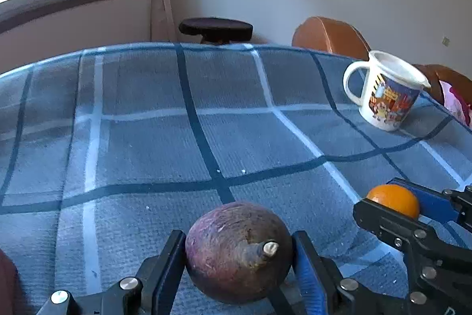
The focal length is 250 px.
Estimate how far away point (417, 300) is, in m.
0.059
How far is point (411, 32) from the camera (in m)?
1.719
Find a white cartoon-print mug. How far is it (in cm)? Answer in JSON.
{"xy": [393, 84], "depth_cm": 26.3}
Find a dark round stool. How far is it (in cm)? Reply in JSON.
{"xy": [215, 30], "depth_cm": 169.6}
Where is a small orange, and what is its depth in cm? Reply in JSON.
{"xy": [395, 196], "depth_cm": 12.7}
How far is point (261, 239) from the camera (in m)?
0.096
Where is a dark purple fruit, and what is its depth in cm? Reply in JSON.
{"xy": [239, 245], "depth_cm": 9.2}
